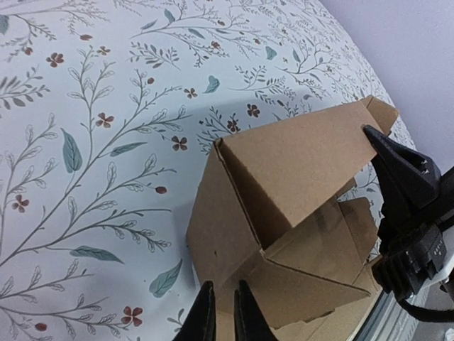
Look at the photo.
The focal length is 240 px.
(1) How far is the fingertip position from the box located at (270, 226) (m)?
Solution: 0.034
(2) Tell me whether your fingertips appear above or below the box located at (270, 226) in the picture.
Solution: below
